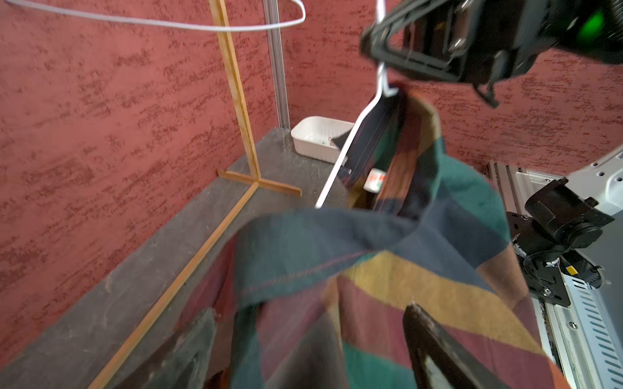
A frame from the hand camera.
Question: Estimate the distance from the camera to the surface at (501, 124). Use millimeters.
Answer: 607 millimeters

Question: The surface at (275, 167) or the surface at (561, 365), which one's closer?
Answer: the surface at (561, 365)

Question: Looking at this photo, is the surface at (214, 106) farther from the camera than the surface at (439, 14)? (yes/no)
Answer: yes

